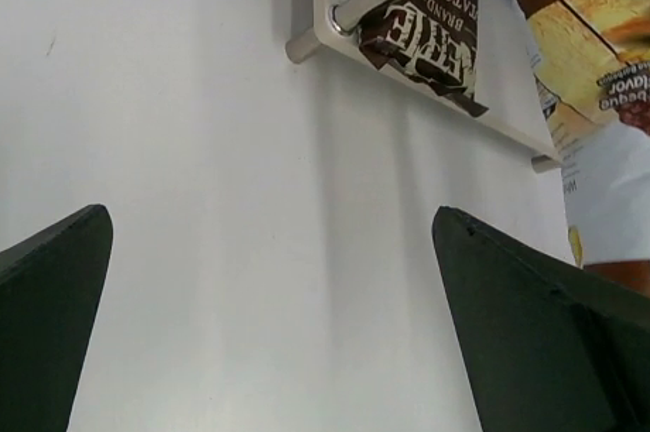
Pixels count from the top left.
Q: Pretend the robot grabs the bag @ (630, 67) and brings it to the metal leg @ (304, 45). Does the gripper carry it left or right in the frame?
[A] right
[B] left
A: [B]
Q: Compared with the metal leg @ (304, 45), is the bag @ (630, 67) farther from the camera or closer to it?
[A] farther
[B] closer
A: [B]
